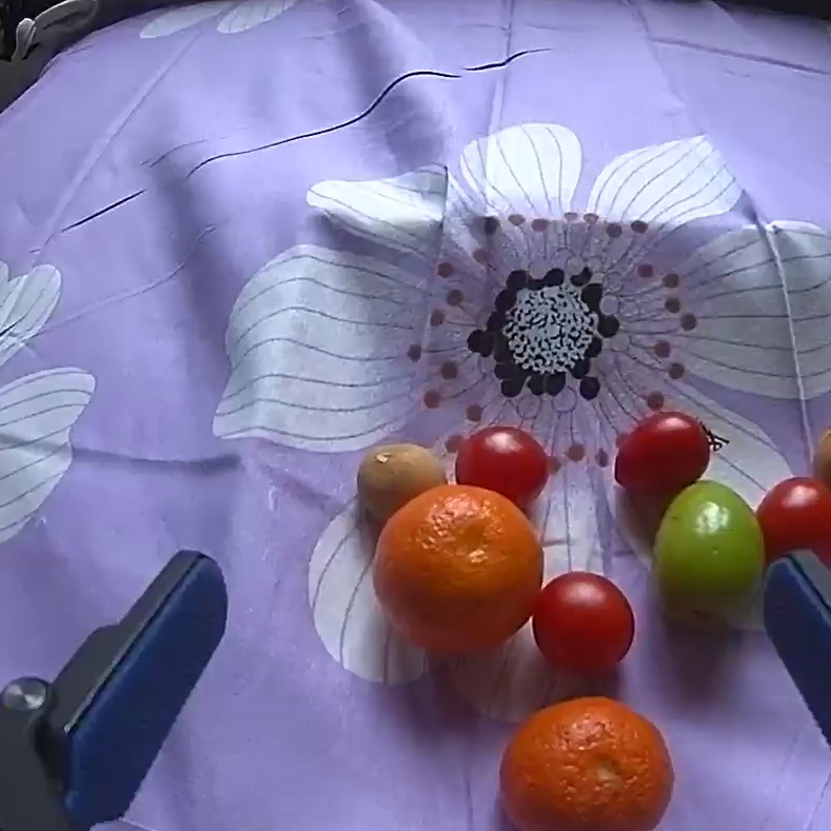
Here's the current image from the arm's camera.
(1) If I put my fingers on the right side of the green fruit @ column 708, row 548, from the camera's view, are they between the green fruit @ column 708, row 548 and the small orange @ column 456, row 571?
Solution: no
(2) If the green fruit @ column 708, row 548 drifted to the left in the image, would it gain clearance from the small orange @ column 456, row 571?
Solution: no
